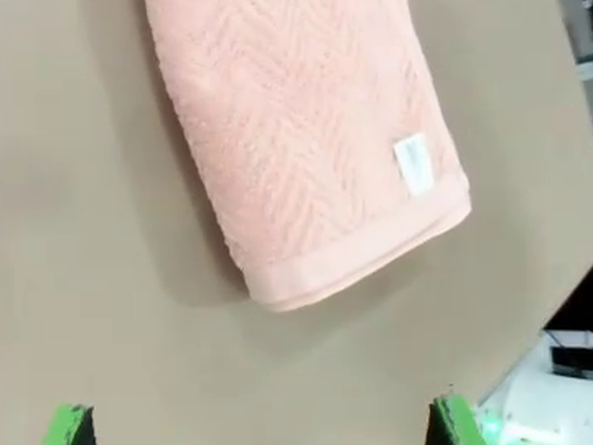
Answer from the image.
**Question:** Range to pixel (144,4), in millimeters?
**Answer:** 323

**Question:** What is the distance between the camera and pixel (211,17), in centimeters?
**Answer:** 29.9

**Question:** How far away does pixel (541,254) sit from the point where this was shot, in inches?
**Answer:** 25.3

